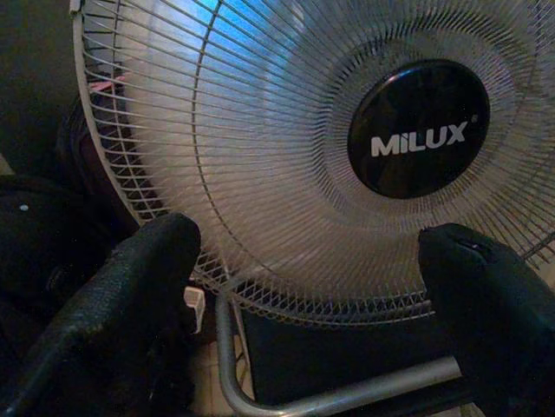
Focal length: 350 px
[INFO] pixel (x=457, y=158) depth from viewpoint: 21.8 cm
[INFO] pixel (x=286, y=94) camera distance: 20.2 cm
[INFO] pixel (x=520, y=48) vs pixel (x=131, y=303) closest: pixel (x=131, y=303)
